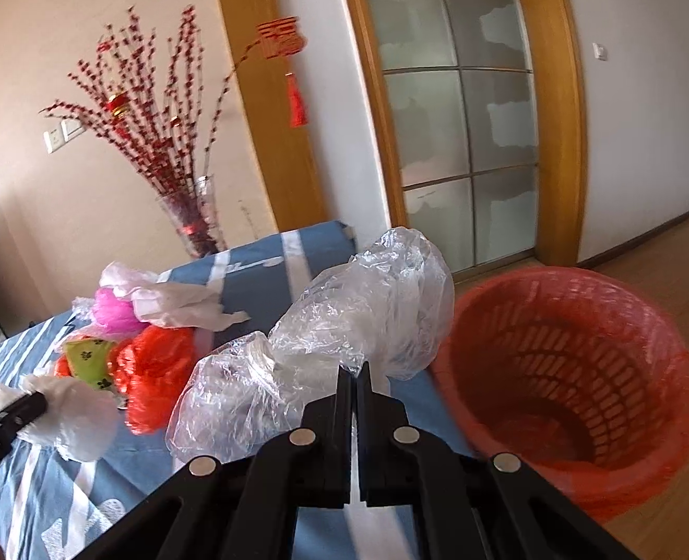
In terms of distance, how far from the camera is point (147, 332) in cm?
27.0

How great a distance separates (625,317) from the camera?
0.266 meters

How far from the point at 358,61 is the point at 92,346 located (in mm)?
924

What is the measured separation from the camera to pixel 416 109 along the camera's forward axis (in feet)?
3.805

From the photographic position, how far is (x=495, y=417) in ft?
1.334

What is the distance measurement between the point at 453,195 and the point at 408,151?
30.7cm

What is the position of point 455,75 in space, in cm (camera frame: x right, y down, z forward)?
(46.1, -87.2, 110.9)

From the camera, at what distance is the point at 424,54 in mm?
1046

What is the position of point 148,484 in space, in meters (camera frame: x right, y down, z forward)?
(-0.160, 0.162, 0.184)

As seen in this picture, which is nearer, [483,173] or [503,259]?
[483,173]

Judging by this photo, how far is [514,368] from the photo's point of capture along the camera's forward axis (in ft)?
1.289

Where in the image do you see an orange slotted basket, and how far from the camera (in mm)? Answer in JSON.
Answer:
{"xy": [579, 370], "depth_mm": 343}

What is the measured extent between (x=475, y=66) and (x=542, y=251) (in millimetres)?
1046

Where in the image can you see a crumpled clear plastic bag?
(355, 318)

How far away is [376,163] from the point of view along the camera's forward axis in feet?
3.108

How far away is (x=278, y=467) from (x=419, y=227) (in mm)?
1427

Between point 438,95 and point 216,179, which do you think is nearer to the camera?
point 216,179

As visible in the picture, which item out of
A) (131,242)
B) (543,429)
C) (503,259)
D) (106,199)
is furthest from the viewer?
(503,259)

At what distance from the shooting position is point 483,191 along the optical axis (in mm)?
1399
